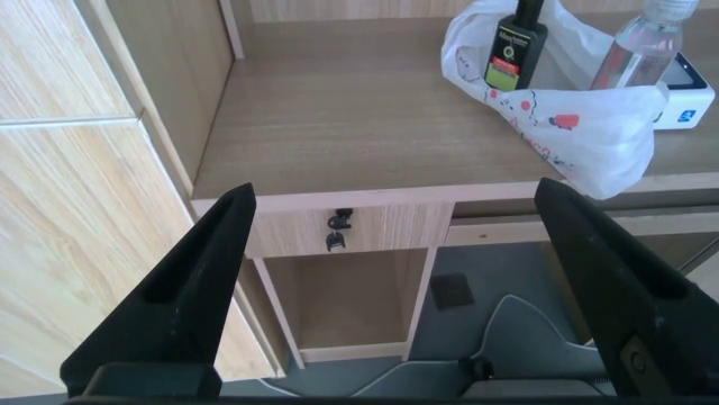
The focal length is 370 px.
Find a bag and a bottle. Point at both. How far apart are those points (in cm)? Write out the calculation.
Bag: pixel (585, 128), depth ≈ 39.4 cm
Bottle: pixel (647, 41), depth ≈ 34.9 cm
Difference across the image ≈ 8.1 cm
Depth difference = 39.4 − 34.9 = 4.5 cm
Straight-line distance = √(difference across the image² + depth difference²) = √(8.1² + 4.5²) = 9.3 cm
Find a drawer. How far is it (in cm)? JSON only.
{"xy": [406, 225], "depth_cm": 51.2}
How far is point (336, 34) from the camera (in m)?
0.685
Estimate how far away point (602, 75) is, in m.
0.396
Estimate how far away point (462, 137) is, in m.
0.495
